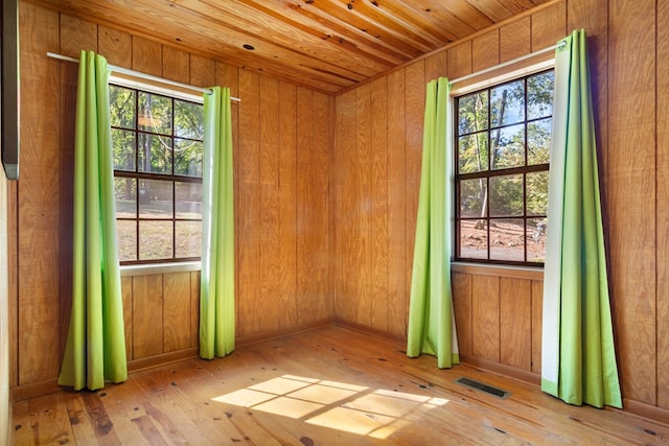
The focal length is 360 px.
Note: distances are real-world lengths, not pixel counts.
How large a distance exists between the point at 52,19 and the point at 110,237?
1.53 metres

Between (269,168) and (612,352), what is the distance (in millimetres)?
3008

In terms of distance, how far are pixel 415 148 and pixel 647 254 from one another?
183 centimetres

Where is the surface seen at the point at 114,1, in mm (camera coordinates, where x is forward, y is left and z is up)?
(2379, 1441, 1451)

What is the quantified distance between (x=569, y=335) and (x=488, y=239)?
0.89 meters

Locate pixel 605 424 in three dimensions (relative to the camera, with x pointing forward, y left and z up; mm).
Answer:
(2029, -1515, -1127)

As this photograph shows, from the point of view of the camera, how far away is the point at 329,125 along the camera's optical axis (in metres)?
4.09

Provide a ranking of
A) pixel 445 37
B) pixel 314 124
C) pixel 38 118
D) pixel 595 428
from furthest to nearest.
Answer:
pixel 314 124 > pixel 445 37 > pixel 38 118 > pixel 595 428

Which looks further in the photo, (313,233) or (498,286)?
(313,233)

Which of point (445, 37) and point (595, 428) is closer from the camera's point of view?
point (595, 428)

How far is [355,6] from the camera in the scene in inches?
98.8

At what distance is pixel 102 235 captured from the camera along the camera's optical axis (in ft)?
8.42

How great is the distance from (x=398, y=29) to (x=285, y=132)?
1462 millimetres

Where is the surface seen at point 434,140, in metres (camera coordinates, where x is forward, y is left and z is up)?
(3.00, -0.82, 0.68)

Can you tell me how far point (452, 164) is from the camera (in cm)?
307

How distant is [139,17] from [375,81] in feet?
6.92

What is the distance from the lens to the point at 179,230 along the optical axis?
10.2 feet

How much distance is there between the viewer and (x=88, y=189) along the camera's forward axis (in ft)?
8.19

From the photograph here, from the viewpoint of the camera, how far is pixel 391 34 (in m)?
2.88

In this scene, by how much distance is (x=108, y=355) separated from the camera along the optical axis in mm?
2588

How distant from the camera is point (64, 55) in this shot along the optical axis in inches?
98.8

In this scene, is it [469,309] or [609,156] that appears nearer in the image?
[609,156]

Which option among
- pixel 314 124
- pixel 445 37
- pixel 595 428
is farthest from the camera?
pixel 314 124
